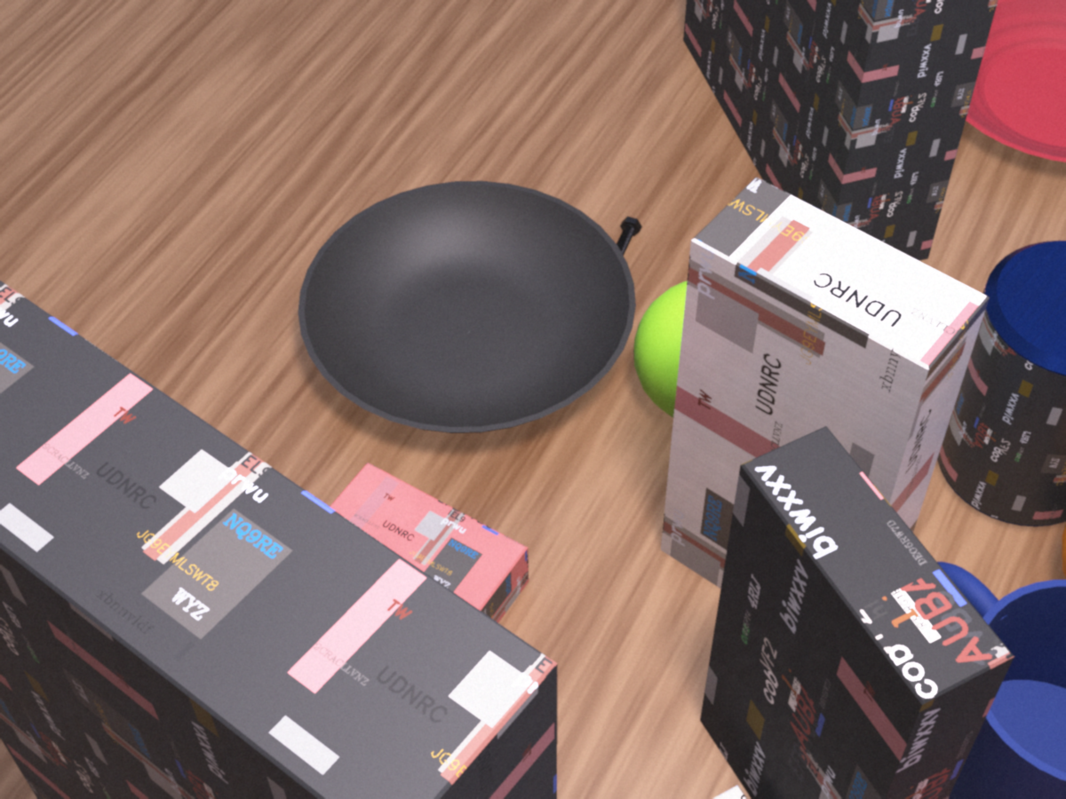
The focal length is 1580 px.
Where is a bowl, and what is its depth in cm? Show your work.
Location: (466, 306)
Edge pixels: (298, 307), (635, 307)
Span in pixels = 635 - 298 = 337 px
Real span: about 15.7 cm
Depth = focal length * real span / span in pixels = 1580 * 15.7 / 337 = 73.6 cm
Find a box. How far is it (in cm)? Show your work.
Location: (807, 360)
Edge pixels: (679, 363), (940, 448)
Span in pixels = sqrt((940 - 679)^2 + (448 - 363)^2) = 274 px
Real span: about 9.9 cm
Depth = focal length * real span / span in pixels = 1580 * 9.9 / 274 = 57.1 cm
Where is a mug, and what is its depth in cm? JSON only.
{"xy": [1021, 695], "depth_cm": 63.5}
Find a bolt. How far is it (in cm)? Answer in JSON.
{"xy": [628, 233], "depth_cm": 79.4}
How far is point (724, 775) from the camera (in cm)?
62.0
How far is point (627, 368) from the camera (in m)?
0.748
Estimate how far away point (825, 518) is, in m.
0.482
